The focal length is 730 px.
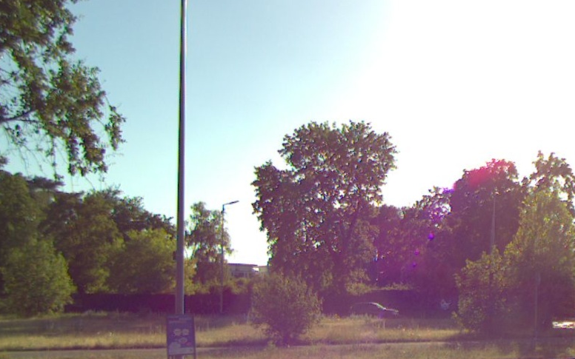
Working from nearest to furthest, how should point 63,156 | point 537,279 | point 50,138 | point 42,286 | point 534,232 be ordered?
point 63,156 → point 50,138 → point 537,279 → point 534,232 → point 42,286

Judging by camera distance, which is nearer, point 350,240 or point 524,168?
point 524,168

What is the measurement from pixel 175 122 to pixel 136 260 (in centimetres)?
6078

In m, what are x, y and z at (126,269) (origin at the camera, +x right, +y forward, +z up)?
(-15.97, 76.01, -8.88)

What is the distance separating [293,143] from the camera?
76.1 m

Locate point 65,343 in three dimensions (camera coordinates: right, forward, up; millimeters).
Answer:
(-6408, 22068, -4644)

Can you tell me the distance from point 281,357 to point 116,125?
22.4 feet

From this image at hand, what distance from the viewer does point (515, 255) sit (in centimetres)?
3757

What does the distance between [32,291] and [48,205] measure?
2973 centimetres

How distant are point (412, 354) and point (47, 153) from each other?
9.53 m

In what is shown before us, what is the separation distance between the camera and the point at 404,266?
229ft

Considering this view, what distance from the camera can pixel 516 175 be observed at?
69.4 meters

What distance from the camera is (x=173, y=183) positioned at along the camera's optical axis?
56.7 feet

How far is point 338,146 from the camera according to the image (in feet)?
242

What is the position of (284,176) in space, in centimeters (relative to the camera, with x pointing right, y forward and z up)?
(-17, 7629, 18)

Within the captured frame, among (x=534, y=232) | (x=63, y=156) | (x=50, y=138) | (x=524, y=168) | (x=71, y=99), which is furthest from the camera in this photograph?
(x=524, y=168)

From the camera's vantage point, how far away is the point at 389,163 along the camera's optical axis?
75339 mm

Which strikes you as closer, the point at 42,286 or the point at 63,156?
the point at 63,156

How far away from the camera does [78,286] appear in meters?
81.0

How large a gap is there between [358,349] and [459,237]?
52345mm

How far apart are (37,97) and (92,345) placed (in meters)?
7.43

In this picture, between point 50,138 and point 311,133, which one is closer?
point 50,138

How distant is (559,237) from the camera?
36.0 meters
